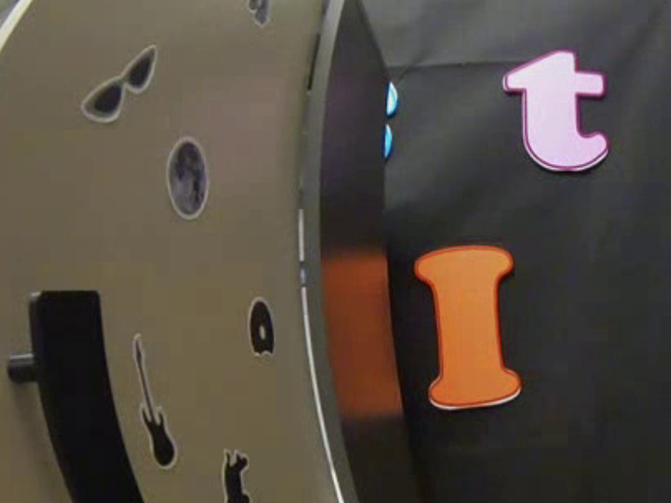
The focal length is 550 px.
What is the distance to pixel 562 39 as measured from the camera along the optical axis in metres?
0.30

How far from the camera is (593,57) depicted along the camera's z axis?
294mm

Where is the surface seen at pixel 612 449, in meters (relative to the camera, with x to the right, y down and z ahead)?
(0.155, 0.133, 0.259)

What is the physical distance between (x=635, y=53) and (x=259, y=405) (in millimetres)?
320

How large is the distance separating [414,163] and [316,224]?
0.17 metres

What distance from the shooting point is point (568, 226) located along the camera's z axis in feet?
0.93

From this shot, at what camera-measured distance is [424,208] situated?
305 mm

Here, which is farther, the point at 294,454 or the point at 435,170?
the point at 435,170

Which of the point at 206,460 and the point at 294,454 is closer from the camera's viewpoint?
the point at 206,460

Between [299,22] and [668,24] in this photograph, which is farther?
[668,24]

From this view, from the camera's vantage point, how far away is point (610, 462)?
25.8 cm

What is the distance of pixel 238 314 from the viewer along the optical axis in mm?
123

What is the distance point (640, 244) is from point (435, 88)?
0.17m

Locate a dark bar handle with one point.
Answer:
[97,478]

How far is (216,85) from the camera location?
11.9 cm

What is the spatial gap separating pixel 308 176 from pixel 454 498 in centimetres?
23.7

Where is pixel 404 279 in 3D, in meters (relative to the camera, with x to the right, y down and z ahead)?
(0.040, 0.018, 0.303)

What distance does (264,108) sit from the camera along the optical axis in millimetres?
139
